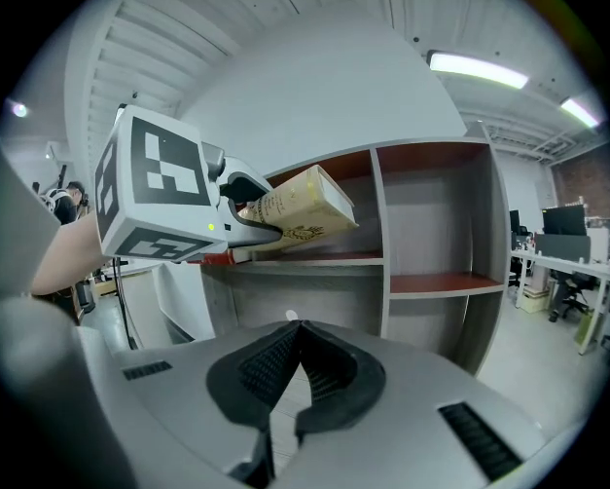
Please report the distance between the lens and the surface at (347, 187). In m, please. A rough figure will do. Number only.
0.38
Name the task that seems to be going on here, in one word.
Shelving
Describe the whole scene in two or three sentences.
A white gripper with black-and-white square markers holds a thick, cream-colored book in front of a grey shelving unit with reddish-brown shelf surfaces. Another gripper with black jaws is in the foreground. Behind them is a bright, office-like room with white walls, ceiling lights, desks and monitors, and a person at the left.
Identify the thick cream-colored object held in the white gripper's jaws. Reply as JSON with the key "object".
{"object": "book"}
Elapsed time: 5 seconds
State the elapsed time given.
The elapsed time is 5 seconds.
